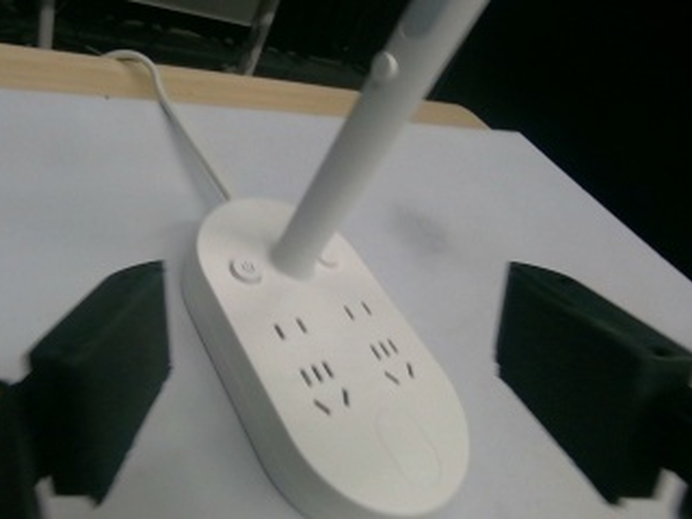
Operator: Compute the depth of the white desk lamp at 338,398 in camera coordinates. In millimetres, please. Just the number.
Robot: 198
